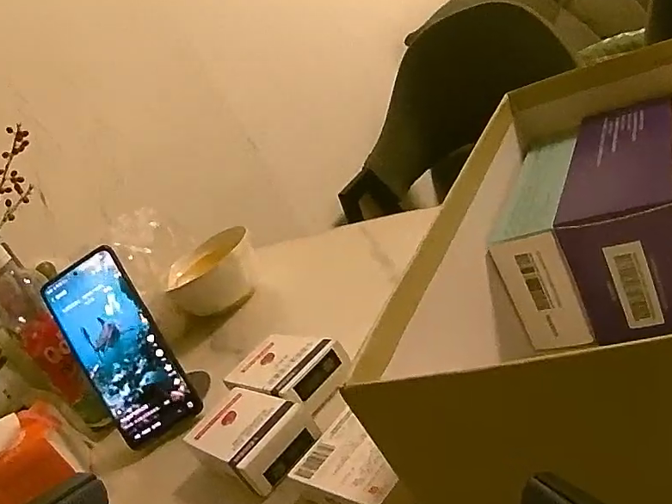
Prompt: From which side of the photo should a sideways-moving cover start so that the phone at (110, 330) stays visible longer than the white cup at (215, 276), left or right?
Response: right

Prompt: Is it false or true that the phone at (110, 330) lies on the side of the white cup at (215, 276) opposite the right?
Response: true

